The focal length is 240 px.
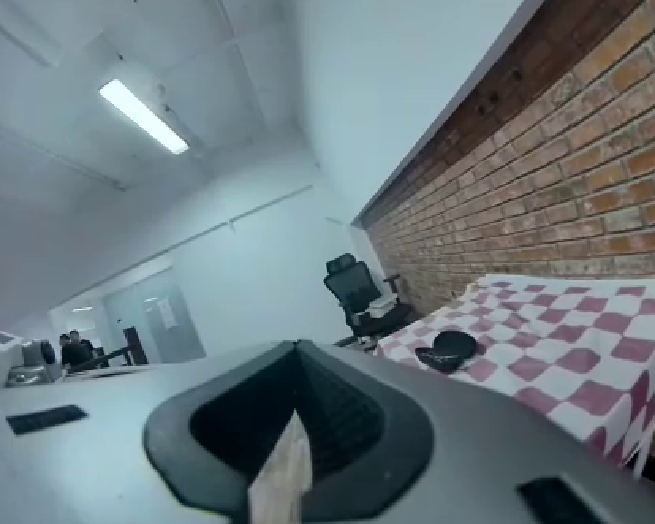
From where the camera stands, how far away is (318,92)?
1639mm

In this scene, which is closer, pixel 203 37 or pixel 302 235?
pixel 203 37

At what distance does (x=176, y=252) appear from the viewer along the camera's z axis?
3.047 m

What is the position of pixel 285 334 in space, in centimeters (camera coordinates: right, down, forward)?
(-54.0, 97.2, 311.3)

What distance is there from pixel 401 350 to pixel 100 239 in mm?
4540

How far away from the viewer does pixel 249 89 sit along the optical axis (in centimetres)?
219.9

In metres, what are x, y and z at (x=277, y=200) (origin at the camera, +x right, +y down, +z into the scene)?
(-0.668, -0.827, 3.089)

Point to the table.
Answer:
(587, 333)

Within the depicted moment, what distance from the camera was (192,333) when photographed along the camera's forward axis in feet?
10.616

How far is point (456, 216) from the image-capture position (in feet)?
3.671

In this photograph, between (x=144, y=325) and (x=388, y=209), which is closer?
(x=388, y=209)

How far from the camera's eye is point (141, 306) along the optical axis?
3.198 metres

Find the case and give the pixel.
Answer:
(448, 349)

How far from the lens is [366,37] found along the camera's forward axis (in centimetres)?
75.2

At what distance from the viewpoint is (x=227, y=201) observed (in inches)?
120.52

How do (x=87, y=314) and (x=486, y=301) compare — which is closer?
(x=486, y=301)

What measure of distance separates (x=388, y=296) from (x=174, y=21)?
10.158 feet

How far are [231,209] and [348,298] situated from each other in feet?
6.425

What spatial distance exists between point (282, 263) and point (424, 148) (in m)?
2.375
